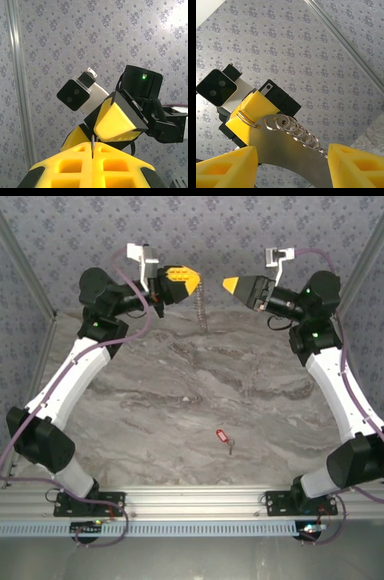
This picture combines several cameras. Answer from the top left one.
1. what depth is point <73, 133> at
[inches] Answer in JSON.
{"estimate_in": 8.1}
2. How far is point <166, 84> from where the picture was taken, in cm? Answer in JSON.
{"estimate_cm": 67.3}
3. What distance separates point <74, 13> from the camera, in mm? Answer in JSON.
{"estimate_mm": 652}
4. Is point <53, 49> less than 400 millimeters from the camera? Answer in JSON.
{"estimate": false}
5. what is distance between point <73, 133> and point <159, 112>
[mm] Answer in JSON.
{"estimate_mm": 170}
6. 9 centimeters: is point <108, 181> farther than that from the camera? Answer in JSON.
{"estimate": false}
